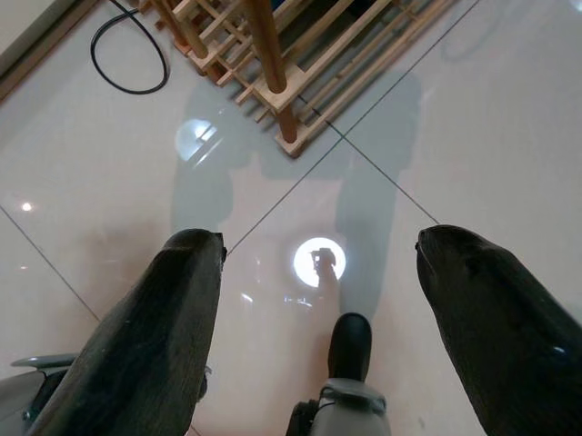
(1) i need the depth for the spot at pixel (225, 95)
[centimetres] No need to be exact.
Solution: 72
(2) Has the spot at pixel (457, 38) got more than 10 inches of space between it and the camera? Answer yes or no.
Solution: Yes
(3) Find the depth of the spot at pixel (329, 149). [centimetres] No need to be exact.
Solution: 69
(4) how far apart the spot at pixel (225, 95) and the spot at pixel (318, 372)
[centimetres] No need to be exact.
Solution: 56
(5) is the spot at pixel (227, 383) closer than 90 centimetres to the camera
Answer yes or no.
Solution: Yes
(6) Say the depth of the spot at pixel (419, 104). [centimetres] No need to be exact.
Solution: 69
